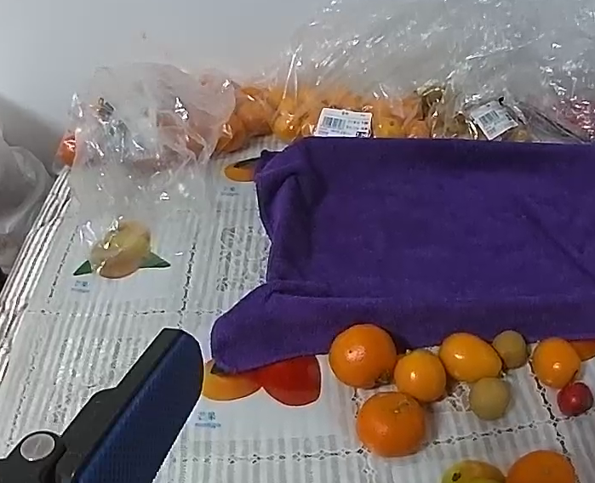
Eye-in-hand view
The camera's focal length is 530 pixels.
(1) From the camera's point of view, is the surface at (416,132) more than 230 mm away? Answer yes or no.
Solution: yes
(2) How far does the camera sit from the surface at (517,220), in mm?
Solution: around 439 mm
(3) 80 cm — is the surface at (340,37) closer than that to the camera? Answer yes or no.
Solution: yes
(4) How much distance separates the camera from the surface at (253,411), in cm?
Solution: around 33 cm
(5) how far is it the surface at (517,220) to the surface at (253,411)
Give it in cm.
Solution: around 28 cm
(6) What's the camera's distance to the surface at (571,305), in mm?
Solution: around 327 mm
